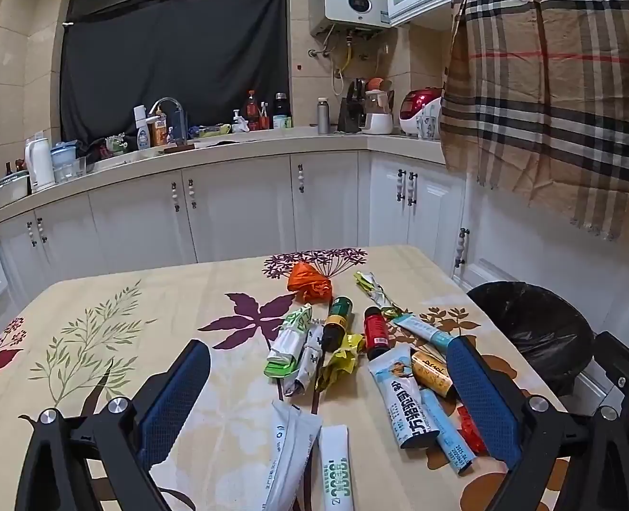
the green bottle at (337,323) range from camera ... 29 centimeters.
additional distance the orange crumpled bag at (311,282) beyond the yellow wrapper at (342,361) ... 12 centimeters.
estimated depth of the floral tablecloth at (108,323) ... 33 centimeters.
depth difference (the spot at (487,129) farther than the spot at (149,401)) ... 46 centimeters.
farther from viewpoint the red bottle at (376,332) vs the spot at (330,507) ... The red bottle at (376,332).
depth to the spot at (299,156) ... 113 centimeters.
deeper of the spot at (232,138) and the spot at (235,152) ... The spot at (232,138).
